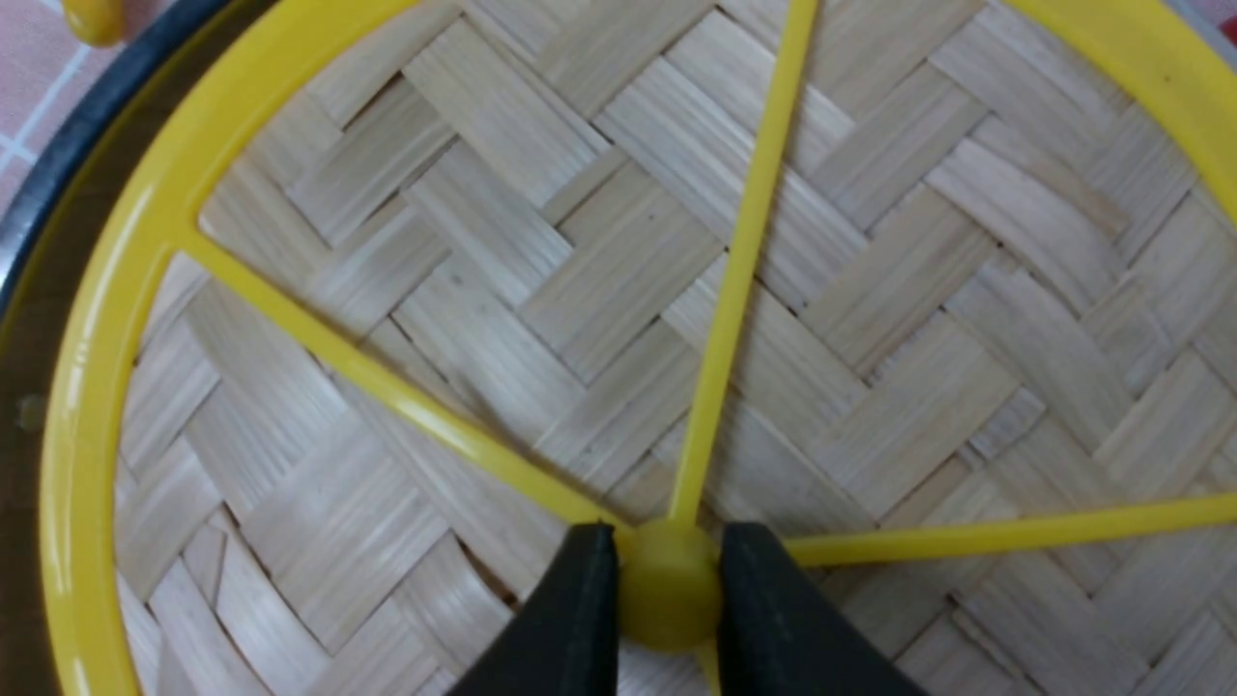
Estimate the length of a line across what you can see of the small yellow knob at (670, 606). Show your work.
Physical span ≈ 1.6 cm
Edge pixels: (670, 523), (670, 652)
Apparent span = 652 - 523 = 129 px
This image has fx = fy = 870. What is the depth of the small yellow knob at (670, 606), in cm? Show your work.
Depth = focal length * physical span / apparent span = 870 * 1.6 / 129 = 10.8 cm
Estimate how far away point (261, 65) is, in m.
0.146
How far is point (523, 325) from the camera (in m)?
0.133
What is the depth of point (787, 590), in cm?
9.5
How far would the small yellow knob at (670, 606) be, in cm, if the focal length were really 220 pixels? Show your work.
Depth = focal length * physical span / apparent span = 220 * 1.6 / 129 = 2.7 cm
